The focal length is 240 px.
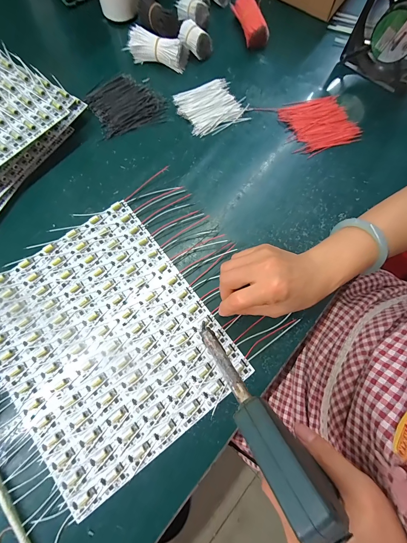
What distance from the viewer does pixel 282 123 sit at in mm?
386

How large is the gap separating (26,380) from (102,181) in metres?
0.28

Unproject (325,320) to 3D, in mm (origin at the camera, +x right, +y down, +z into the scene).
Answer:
(185, 74, 369)

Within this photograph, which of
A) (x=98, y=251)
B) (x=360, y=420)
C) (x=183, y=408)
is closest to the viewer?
(x=360, y=420)

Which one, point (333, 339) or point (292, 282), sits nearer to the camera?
point (292, 282)

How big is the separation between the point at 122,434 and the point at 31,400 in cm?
11.2

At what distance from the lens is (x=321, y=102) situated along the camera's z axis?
39.1 centimetres

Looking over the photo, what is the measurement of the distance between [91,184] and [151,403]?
1.003 feet

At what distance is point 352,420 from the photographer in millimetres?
250

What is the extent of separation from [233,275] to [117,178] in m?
0.23

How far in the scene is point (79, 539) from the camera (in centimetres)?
24.9

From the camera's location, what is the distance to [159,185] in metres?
0.36

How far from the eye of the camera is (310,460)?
19.9 cm

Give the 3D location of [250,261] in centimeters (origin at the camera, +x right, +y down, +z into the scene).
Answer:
(5.0, -1.1, 26.1)

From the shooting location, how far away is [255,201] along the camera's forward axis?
1.160ft

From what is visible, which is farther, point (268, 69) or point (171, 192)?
point (268, 69)

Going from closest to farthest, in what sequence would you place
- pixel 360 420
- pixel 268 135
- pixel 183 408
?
pixel 360 420 → pixel 183 408 → pixel 268 135

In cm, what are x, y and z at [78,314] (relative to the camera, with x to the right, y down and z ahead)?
(-15.6, 5.4, 30.5)

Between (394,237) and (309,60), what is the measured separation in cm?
33.8

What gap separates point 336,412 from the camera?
0.30m

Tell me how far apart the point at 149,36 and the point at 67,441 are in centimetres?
57.8

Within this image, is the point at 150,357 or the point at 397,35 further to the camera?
the point at 397,35

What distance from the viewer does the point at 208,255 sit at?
1.083 ft
